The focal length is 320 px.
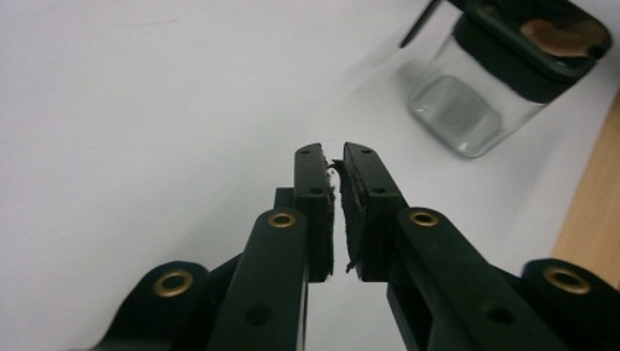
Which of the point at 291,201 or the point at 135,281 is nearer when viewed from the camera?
the point at 291,201

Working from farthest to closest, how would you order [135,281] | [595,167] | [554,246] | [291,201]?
[595,167], [554,246], [135,281], [291,201]

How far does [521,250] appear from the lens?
0.211m

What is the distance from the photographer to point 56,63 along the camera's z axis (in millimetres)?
209

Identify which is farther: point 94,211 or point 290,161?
point 290,161

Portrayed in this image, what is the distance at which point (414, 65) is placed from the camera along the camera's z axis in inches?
10.98

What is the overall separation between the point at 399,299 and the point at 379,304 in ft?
0.367

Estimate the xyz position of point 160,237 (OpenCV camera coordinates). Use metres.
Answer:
(-0.081, 0.033, 0.171)

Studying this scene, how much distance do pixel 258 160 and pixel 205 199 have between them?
41 mm

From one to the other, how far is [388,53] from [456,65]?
0.098 meters

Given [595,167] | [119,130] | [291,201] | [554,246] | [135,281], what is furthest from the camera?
[595,167]

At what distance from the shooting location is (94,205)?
6.78 inches

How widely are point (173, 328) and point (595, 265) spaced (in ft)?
0.919

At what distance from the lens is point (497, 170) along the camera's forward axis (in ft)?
0.788

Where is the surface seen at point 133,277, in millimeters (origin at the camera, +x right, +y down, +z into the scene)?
(-89, 51, 160)

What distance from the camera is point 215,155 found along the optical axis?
200 millimetres

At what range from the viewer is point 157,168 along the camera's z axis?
18.9 centimetres

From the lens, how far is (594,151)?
10.77 inches

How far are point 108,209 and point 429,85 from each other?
0.718 feet

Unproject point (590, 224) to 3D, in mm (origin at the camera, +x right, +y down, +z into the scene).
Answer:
(209, 36, 235)

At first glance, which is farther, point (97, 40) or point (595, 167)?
point (595, 167)

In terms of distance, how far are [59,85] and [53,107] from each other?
0.058 ft

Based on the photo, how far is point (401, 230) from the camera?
0.072 metres
